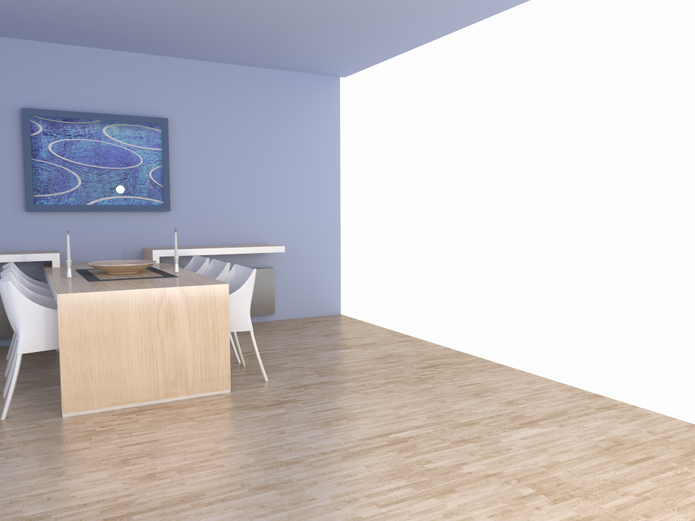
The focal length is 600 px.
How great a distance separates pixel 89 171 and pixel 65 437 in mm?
3082

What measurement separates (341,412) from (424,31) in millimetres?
3290

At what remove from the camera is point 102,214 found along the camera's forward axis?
568cm

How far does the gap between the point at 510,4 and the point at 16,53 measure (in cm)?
417

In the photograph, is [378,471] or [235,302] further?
[235,302]

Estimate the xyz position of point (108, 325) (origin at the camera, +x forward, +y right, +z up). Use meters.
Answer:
(3.56, -1.42, -0.38)

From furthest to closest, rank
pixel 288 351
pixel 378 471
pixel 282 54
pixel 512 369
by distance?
1. pixel 282 54
2. pixel 288 351
3. pixel 512 369
4. pixel 378 471

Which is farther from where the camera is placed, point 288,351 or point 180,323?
point 288,351

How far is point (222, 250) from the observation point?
5791mm

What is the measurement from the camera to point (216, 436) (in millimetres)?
3172

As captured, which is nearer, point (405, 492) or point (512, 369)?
point (405, 492)

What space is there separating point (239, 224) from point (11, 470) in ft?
12.6

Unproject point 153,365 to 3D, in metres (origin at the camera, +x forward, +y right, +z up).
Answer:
(3.70, -1.19, -0.65)

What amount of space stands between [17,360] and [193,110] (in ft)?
10.8

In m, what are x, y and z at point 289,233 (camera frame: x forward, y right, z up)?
(6.61, -0.64, 0.29)

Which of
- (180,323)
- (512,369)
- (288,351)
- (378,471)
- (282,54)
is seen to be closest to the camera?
(378,471)

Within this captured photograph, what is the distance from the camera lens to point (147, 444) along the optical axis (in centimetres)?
307

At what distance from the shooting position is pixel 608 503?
7.96 feet

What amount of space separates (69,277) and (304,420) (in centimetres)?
212

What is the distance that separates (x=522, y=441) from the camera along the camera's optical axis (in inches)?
121

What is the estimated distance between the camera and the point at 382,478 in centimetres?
266

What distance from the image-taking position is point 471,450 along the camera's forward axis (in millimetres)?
2971

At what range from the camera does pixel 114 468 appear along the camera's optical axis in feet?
9.12
